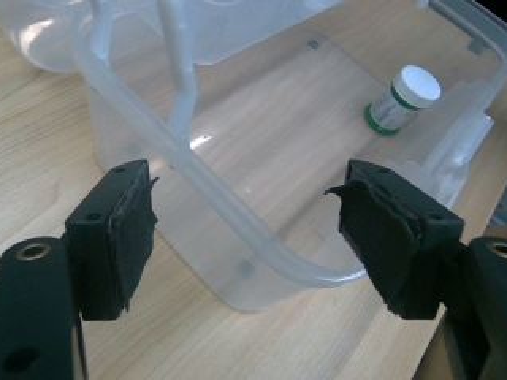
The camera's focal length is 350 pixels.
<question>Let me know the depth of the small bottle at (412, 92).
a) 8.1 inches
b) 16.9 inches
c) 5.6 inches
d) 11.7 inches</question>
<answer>d)</answer>
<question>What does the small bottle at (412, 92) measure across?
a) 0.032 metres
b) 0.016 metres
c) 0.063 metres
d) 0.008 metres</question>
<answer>a)</answer>
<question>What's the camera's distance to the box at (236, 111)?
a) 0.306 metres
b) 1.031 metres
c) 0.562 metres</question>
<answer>a)</answer>
